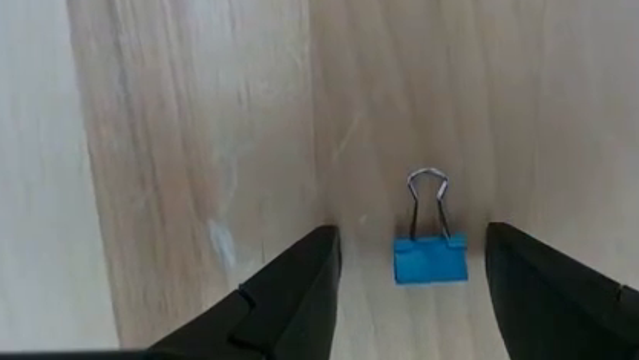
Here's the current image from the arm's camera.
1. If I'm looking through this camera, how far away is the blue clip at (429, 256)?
That's 101 millimeters.
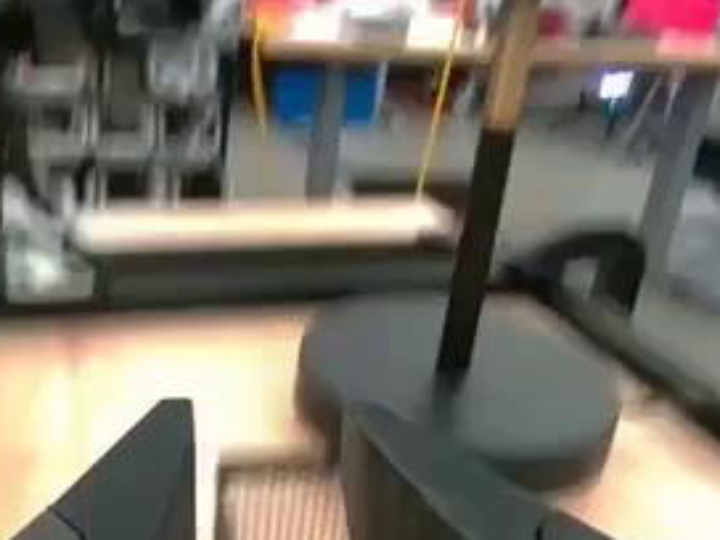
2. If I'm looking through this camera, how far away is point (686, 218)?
That's 3292 millimeters.
